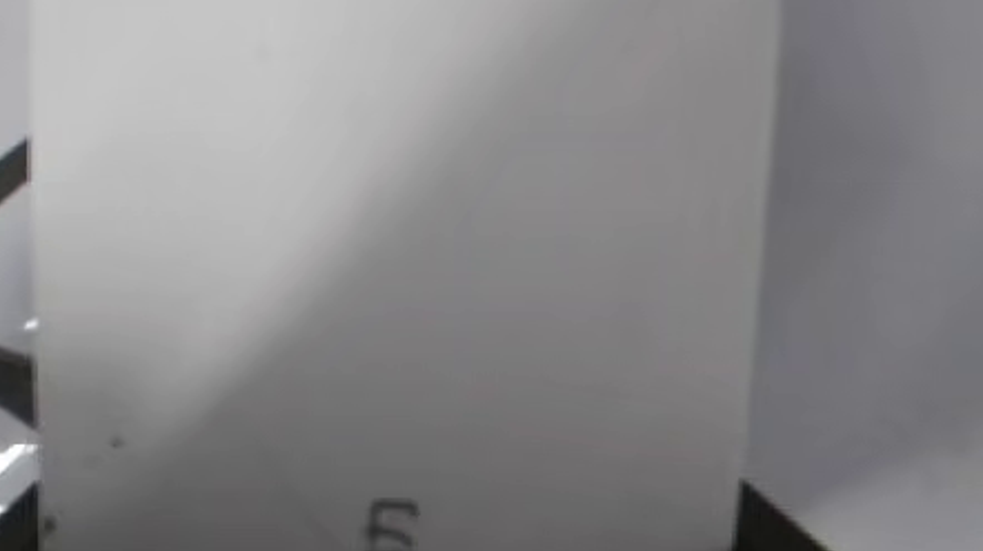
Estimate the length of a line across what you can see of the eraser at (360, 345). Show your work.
Actual size ≈ 5.8 cm
Edge pixels: (36, 345), (752, 345)
Size in the image = 752 - 36 = 716 px
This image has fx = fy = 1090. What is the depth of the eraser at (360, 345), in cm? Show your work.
Distance from the camera = focal length × actual size / size in the image = 1090 × 5.8 / 716 = 8.8 cm
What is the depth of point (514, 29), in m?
0.08
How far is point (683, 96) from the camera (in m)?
0.09
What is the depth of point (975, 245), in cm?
13.6
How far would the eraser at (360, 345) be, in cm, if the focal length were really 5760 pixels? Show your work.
Distance from the camera = focal length × actual size / size in the image = 5760 × 5.8 / 716 = 46.7 cm
